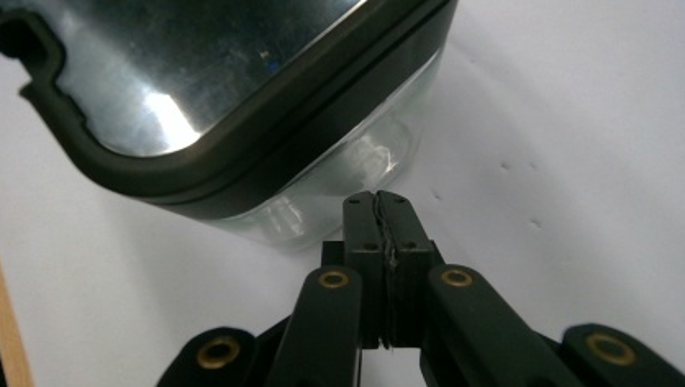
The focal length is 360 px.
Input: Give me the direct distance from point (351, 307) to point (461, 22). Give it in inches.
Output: 5.3 in
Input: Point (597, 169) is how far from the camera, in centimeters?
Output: 12.8 cm
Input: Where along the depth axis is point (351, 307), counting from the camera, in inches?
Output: 2.5 in
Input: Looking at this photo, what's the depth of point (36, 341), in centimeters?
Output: 13.3 cm
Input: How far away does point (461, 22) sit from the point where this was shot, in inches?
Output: 5.8 in
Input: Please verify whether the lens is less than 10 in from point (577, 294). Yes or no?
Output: yes
